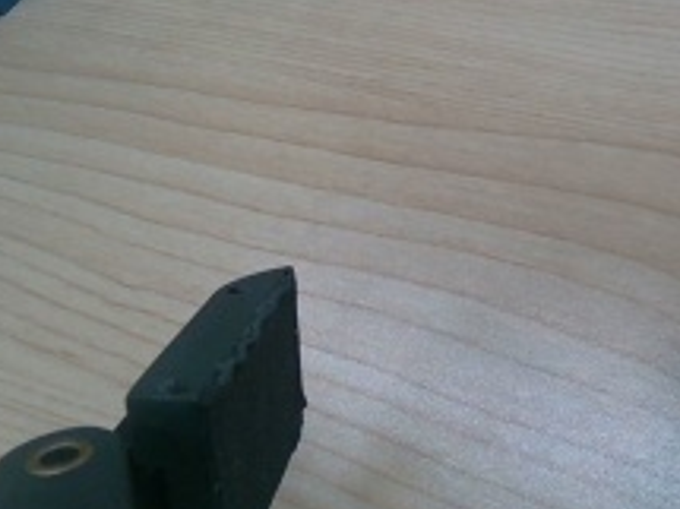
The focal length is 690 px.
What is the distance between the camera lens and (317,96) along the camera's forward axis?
0.570 ft

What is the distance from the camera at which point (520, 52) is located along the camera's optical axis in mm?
158

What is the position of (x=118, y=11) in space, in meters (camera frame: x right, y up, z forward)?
(-0.069, 0.077, 0.234)

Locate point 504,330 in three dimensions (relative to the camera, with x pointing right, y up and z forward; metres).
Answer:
(0.029, -0.013, 0.119)

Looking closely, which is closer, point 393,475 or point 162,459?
point 162,459

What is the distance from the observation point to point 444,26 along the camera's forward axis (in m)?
0.17

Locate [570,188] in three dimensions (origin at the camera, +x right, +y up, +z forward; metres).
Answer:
(0.046, 0.013, 0.131)

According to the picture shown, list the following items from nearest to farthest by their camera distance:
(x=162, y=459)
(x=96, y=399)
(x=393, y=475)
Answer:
1. (x=162, y=459)
2. (x=393, y=475)
3. (x=96, y=399)

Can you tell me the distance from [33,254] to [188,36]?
0.254ft

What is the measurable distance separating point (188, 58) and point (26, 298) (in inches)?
3.12

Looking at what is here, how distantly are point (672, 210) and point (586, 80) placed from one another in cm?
4.0

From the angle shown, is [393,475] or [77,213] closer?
[393,475]

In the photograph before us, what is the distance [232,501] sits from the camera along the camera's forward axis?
0.07 meters

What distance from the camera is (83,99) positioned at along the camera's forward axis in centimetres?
20.9

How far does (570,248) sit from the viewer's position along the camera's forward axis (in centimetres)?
12.3

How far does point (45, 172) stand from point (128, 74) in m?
0.04

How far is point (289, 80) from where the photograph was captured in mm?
181

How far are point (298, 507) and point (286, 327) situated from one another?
0.04m

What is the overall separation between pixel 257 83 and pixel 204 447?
0.435 feet

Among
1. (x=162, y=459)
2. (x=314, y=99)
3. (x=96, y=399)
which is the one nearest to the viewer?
(x=162, y=459)

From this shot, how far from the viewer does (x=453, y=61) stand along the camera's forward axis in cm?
16.4

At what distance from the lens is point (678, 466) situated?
96 millimetres

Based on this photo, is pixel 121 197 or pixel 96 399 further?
pixel 121 197
